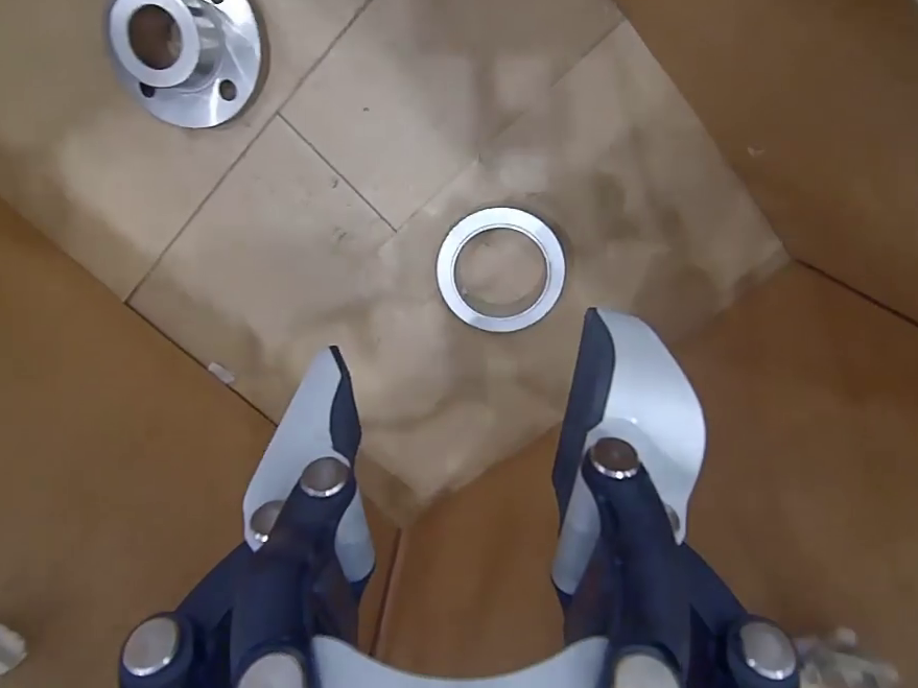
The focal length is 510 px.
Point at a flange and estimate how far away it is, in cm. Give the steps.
Position in the image: (184, 31)
Opposite edges: (107, 37), (260, 37)
Size in the image = 260 - 107 = 153 px
Actual size ≈ 5.0 cm
Depth = focal length × actual size / size in the image = 510 × 5.0 / 153 = 16.7 cm
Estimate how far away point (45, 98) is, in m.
0.19
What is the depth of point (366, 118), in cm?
18.8
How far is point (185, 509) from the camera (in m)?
0.19
